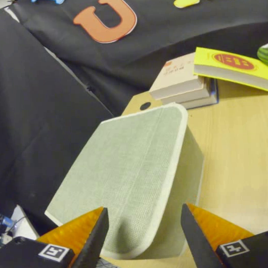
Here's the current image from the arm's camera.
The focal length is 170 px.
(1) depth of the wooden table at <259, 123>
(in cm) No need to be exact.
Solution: 32 cm.
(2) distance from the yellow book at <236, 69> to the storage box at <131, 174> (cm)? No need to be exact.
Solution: About 41 cm, straight-line.
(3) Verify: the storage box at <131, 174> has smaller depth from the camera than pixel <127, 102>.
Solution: Yes
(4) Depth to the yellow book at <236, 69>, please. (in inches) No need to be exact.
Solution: Depth: 14 in.
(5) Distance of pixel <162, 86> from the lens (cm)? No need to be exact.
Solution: Around 49 cm.
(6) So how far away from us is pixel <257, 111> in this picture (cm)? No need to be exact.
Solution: Around 35 cm.
